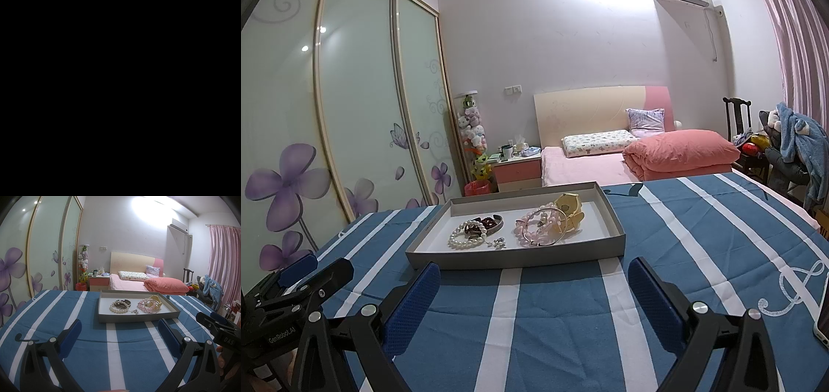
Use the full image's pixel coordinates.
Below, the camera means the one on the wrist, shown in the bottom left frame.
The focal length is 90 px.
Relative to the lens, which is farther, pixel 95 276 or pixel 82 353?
pixel 95 276

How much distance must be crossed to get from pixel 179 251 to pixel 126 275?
211.8 centimetres

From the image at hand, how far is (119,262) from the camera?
86.23 inches

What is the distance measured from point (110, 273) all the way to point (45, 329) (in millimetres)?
2134

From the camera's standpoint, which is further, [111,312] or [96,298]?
[96,298]

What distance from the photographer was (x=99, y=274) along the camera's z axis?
6.870 ft

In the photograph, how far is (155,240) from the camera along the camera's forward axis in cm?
213.7

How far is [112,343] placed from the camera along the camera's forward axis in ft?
0.703

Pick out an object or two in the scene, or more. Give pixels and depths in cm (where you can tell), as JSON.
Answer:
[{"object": "striped cloth", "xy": [60, 313], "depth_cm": 28.7}, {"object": "shallow grey tray", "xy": [135, 317], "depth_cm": 29.2}, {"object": "white pearl bracelet", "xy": [119, 310]}, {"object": "nightstand", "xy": [99, 282], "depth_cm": 203.0}, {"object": "metal bangle", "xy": [129, 303]}, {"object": "thin bangle", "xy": [148, 307]}]

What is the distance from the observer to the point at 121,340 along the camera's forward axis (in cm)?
22.7

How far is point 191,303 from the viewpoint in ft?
1.622

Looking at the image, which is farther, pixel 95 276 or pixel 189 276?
pixel 189 276

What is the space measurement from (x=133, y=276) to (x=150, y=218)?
1.832 meters

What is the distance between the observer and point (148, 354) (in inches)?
7.37

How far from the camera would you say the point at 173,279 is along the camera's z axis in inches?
56.48

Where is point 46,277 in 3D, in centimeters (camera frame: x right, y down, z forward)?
(-98.0, -21.8, 92.6)

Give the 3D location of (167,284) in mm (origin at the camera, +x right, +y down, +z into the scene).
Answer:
(715, -143, 1279)

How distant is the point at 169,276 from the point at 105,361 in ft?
9.897
